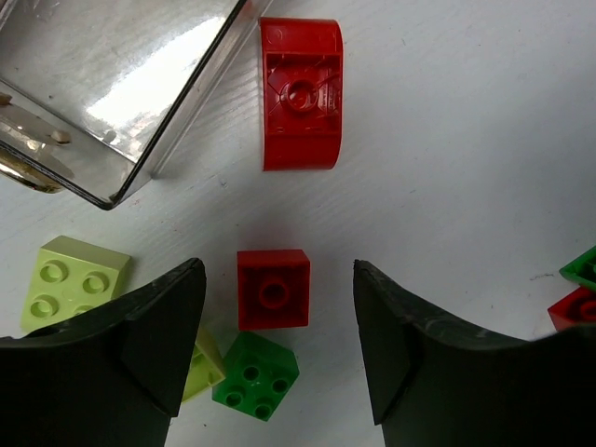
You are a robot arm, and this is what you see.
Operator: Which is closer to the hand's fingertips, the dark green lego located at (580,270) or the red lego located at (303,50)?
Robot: The red lego
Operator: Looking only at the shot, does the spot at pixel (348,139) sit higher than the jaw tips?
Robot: Yes
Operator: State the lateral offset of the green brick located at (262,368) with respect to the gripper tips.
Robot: 0.3 inches to the left
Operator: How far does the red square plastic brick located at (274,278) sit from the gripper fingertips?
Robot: 0.6 inches
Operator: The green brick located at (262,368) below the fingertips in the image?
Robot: Yes
